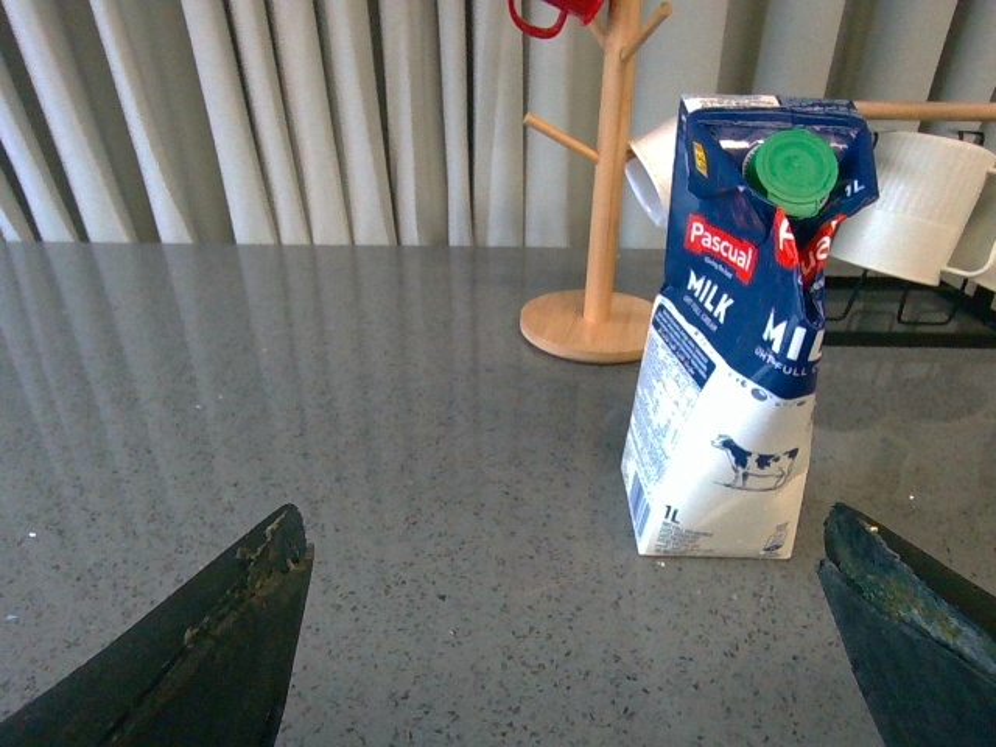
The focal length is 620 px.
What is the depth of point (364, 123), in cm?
65.5
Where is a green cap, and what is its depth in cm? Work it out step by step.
Pixel: (794, 167)
Edges: (762, 143), (827, 194)
Span in pixels = sqrt((827 - 762)**2 + (194 - 143)**2) = 83 px
Physical span ~ 3.0 cm
Distance from the camera = focal length * physical span / span in pixels = 620 * 3.0 / 83 = 22.4 cm
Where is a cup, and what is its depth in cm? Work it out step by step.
Pixel: (904, 237)
Edges: (907, 278), (942, 138)
Span in pixels = sqrt((942 - 907)**2 + (278 - 138)**2) = 144 px
Physical span ~ 9.7 cm
Distance from the camera = focal length * physical span / span in pixels = 620 * 9.7 / 144 = 41.8 cm
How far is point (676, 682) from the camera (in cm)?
24.3
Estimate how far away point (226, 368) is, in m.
0.468
